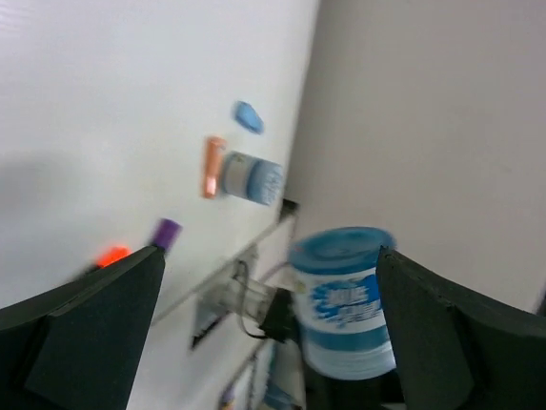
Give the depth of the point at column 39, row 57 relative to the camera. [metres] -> 0.261 m
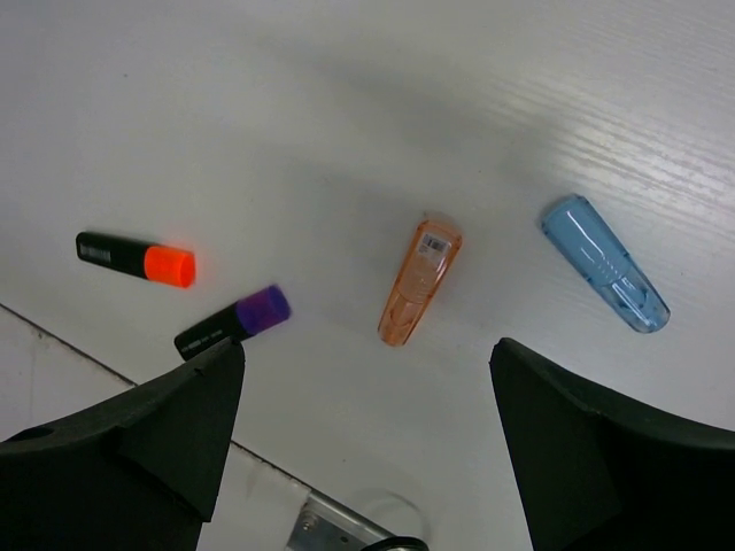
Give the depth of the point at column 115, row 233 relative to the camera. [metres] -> 0.349 m
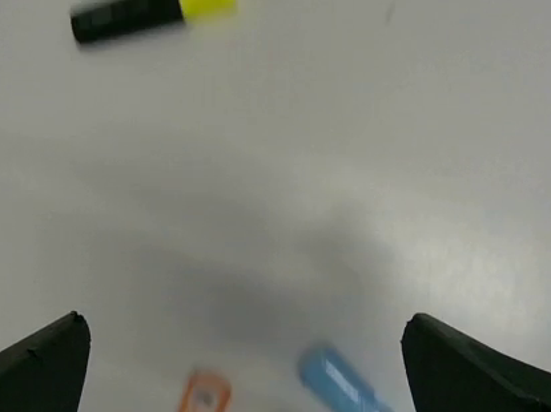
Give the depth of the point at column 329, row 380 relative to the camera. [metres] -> 0.300 m
